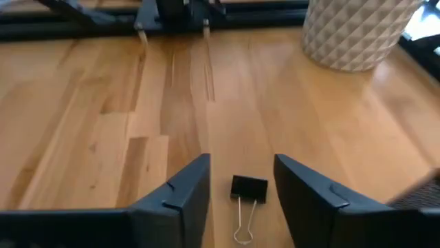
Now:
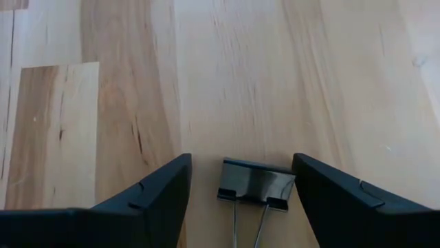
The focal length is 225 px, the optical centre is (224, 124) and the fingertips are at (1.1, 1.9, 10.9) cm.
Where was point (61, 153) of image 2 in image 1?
[147, 178]
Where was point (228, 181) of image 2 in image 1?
[236, 186]
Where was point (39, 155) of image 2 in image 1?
[135, 179]
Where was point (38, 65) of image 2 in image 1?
[138, 136]
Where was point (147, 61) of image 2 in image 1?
[193, 135]
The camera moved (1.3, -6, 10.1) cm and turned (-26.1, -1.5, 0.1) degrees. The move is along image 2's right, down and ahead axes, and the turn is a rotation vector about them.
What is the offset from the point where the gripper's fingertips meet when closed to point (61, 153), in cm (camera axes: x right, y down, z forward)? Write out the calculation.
In image 1: (147, 178)
Lens distortion: small
With the camera's turn undone = (147, 178) rotated by (26.1, 1.5, -0.1) degrees = (154, 74)
Disparity in x = 154 - 61 = 93 px
Pixels from centre = 154 - 224 = -70 px
Depth = (focal length * move right - pixels from centre * move ahead) / disparity = (225 * 1.3 - (-70) * 10.1) / 93 = (292.5 - (-707)) / 93 = 999.5 / 93 = 10.7 cm
Right of the camera = (x - centre x) * depth / focal length = (61 - 224) * 10.7 / 225 = -7.8 cm
Down from the camera = (y - centre y) * depth / focal length = (153 - 124) * 10.7 / 225 = 1.4 cm
Offset = (right, down, depth) - fingertips = (-7.8, 1.4, 10.7) - (1.1, 1.9, 10.9) = (-8.9, -0.5, -0.2) cm
Between the fingers? no
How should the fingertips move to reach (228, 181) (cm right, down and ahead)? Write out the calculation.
In image 1: (236, 186)
Lens distortion: small
With the camera's turn undone = (236, 186) rotated by (26.1, 1.5, -0.1) degrees = (242, 81)
Disparity in y = 81 - 181 = -100 px
Pixels from centre = 81 - 124 = -43 px
Depth = (focal length * move down - pixels from centre * move ahead) / disparity = (225 * (-6) - (-43) * 10.1) / (-100) = (-1350 - (-434.3)) / (-100) = -915.7 / (-100) = 9.2 cm
Right of the camera = (x - centre x) * depth / focal length = (228 - 224) * 9.2 / 225 = 0.2 cm
Down from the camera = (y - centre y) * depth / focal length = (181 - 124) * 9.2 / 225 = 2.3 cm
Offset = (right, down, depth) - fingertips = (0.2, 2.3, 9.2) - (1.1, 1.9, 10.9) = (-0.9, 0.4, -1.7) cm
Between the fingers? yes
